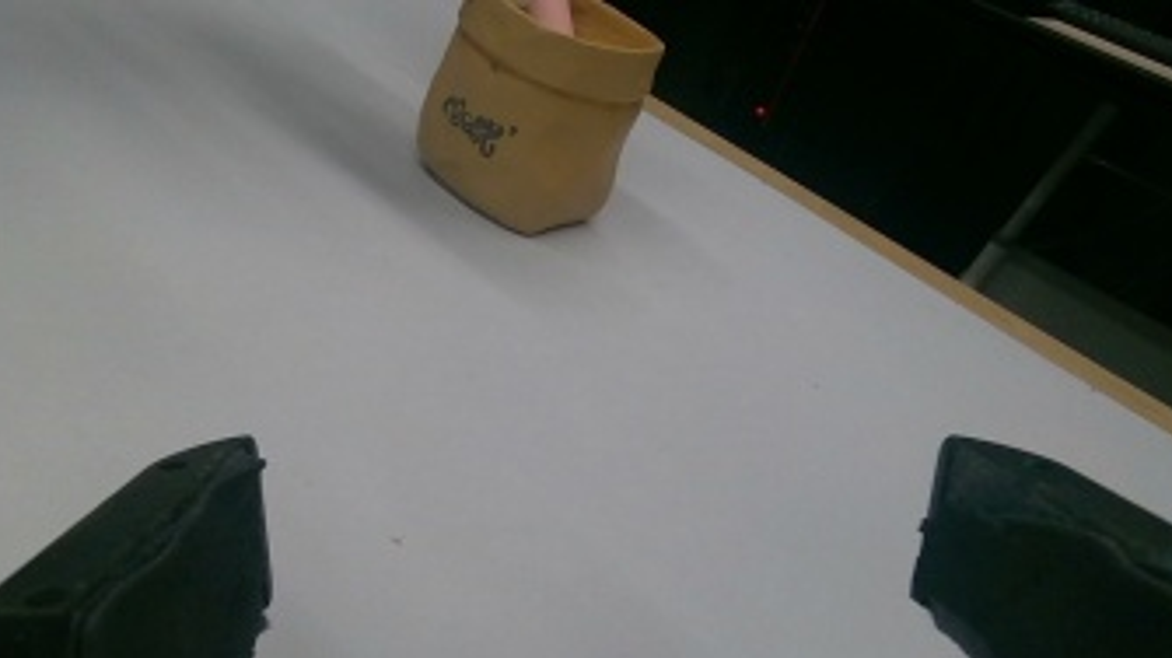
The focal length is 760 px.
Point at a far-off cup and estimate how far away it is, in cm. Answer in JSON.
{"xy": [540, 110], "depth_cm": 27.7}
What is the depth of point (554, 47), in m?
0.262
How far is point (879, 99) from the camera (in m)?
1.588
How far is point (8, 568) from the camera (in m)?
0.146
